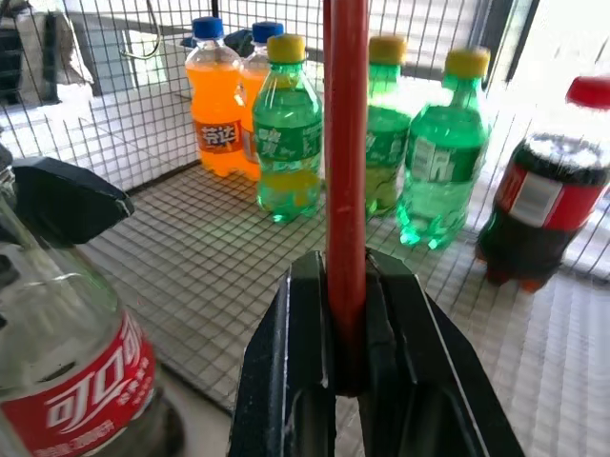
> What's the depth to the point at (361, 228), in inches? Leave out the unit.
2.5
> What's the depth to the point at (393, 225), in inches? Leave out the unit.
14.4
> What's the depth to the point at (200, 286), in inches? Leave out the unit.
11.4
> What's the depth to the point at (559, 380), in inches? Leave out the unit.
9.4
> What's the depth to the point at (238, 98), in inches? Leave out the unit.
14.7
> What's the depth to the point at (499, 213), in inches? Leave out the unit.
11.1
